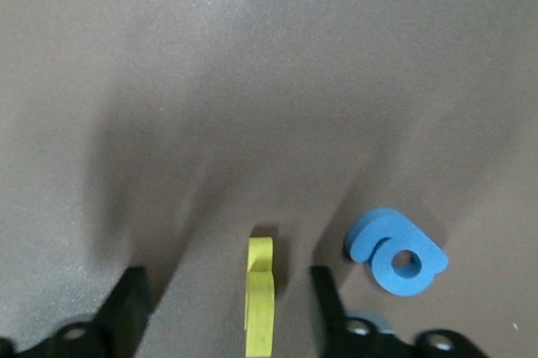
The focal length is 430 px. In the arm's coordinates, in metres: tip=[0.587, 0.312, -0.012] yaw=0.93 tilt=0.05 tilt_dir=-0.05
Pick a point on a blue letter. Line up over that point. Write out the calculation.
Blue letter: pixel (395, 255)
Going straight down, the gripper lands at: (227, 283)
Offset right in the picture ≈ 0.061 m
Offset up in the picture ≈ 0.013 m
Picture right, in the arm's axes = (cos(yaw), sin(yaw)) = (cos(0.93), sin(0.93)) = (0.598, 0.802)
Picture up, in the arm's axes = (-sin(yaw), cos(yaw)) = (-0.802, 0.598)
Move = offset right × picture right + offset up × picture up = 0.061 × (0.598, 0.802) + 0.013 × (-0.802, 0.598) = (0.026, 0.057) m
Goal = tip + move = (0.587, 0.312) + (0.026, 0.057) = (0.613, 0.369) m
Distance to move = √(0.026² + 0.057²) = 0.063 m
Lined up before the move (within 0.02 m)? 0.063 ≥ 0.02, so no
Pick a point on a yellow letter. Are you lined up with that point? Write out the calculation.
Yellow letter: pixel (261, 298)
Going straight down, the gripper lands at: (227, 283)
Offset right in the picture ≈ 0.011 m
Offset up in the picture ≈ 0.010 m, after correcting for the viewing angle (in raw pixels, the point is below the landing spot)
Picture right, in the arm's axes = (cos(yaw), sin(yaw)) = (cos(0.93), sin(0.93)) = (0.598, 0.802)
Picture up, in the arm's axes = (-sin(yaw), cos(yaw)) = (-0.802, 0.598)
Move = offset right × picture right + offset up × picture up = 0.011 × (0.598, 0.802) + 0.010 × (-0.802, 0.598) = (-0.001, 0.015) m
Goal = tip + move = (0.587, 0.312) + (-0.001, 0.015) = (0.586, 0.327) m
Distance to move = √((-0.001)² + 0.015²) = 0.015 m
Lined up (within 0.02 m)? 0.015 < 0.02, so yes
